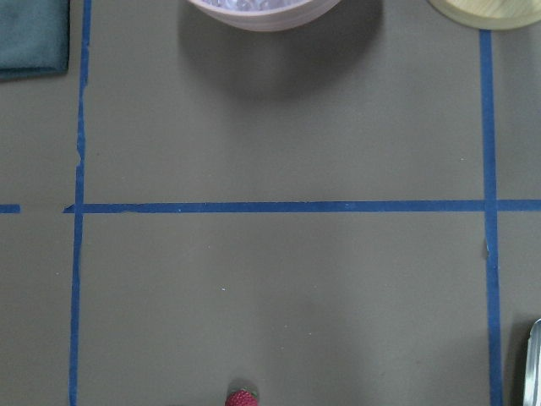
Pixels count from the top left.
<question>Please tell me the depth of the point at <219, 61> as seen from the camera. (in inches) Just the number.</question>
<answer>14.7</answer>
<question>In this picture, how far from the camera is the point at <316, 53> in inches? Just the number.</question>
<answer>14.2</answer>
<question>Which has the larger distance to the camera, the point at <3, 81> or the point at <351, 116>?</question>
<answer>point at <3, 81></answer>
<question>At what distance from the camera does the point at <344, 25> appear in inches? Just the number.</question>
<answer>14.1</answer>
